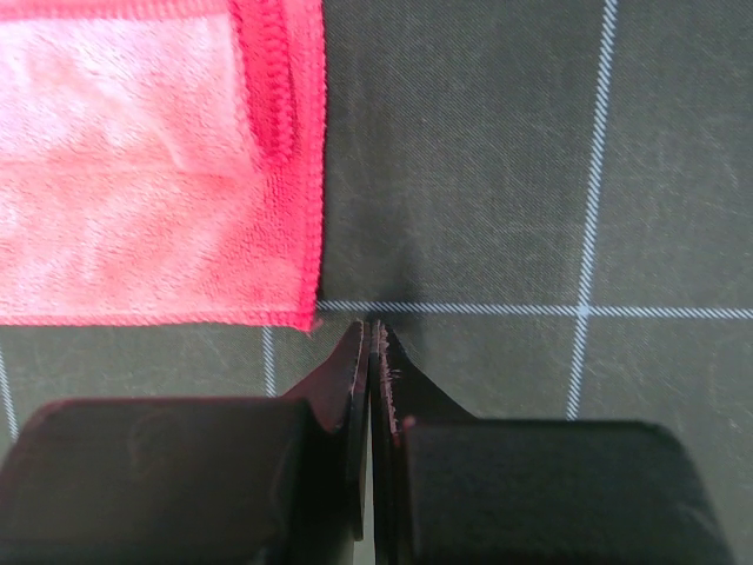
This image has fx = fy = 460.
In the approach direction, what's the distance between the fingertips and the towel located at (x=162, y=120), in centimetres?
3.1 centimetres

Tell me whether the towel is left or right of the end effector.
left

